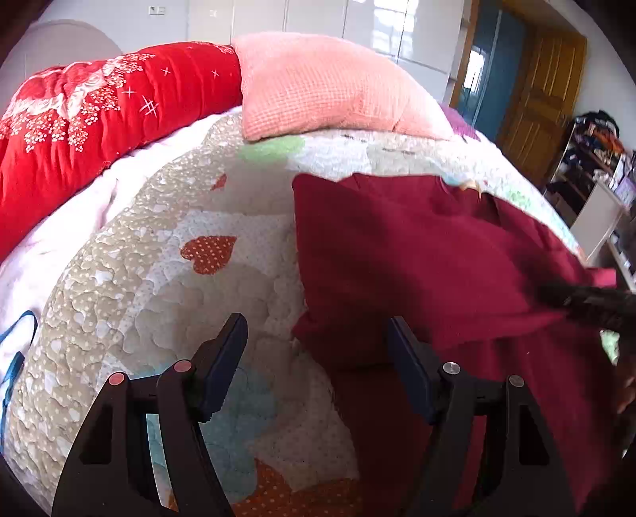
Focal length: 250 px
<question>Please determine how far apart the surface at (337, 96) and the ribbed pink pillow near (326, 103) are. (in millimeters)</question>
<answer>Around 21 mm, point to point.</answer>
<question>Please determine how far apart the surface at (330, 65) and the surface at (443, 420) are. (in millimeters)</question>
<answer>Around 407 mm, point to point.</answer>
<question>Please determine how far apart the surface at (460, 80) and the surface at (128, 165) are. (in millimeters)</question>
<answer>Around 2779 mm, point to point.</answer>
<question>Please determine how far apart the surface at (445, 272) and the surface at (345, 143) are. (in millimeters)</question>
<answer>Around 250 mm, point to point.</answer>
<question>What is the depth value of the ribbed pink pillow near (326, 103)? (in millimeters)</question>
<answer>Maybe 298 mm.</answer>
